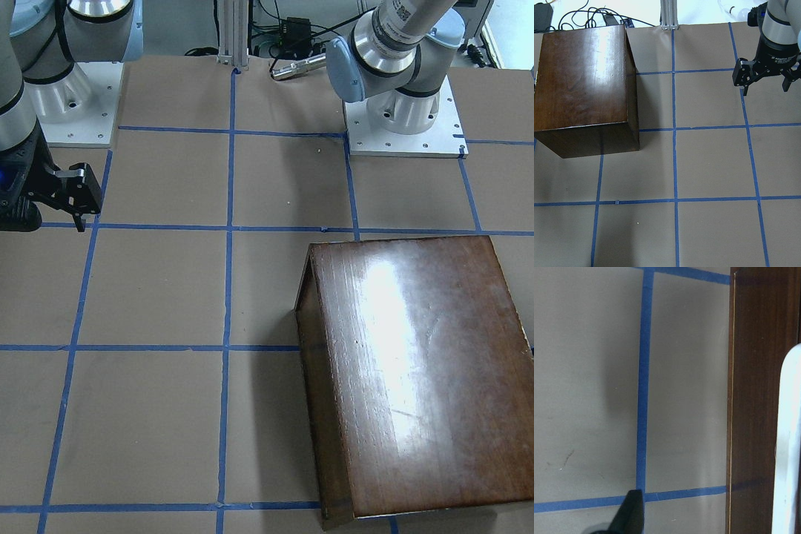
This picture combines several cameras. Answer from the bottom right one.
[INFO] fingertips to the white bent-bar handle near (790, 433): 57 mm
